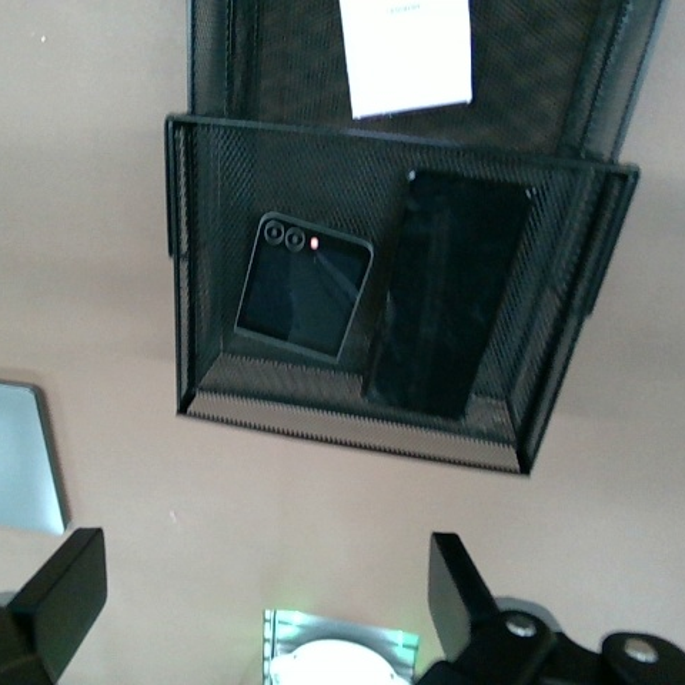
[INFO] the phone at pixel <307, 267> width across: 2.8 inches
